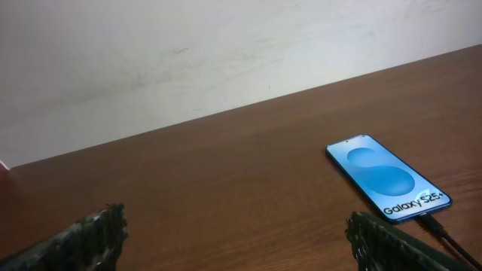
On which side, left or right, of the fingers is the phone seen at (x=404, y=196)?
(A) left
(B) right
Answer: (B) right
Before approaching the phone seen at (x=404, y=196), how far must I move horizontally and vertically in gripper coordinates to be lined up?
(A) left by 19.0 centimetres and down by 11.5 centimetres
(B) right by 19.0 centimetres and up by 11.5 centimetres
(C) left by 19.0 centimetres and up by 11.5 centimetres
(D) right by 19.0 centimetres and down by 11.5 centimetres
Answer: (D) right by 19.0 centimetres and down by 11.5 centimetres
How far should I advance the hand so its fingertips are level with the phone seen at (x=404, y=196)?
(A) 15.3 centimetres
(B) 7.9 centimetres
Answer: (A) 15.3 centimetres
